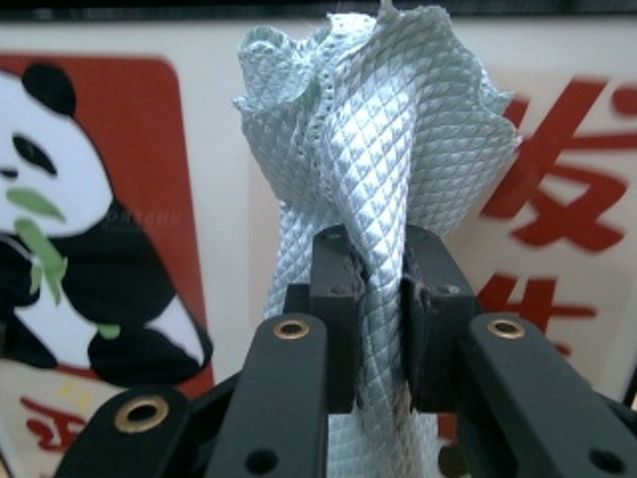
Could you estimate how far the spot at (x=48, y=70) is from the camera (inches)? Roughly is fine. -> 6 in
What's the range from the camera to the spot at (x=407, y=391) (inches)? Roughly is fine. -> 3 in
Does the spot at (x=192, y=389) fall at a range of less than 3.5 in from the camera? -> No
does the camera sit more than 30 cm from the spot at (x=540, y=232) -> No
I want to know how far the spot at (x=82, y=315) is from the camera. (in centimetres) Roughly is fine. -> 19 cm
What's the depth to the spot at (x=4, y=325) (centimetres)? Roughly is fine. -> 20 cm
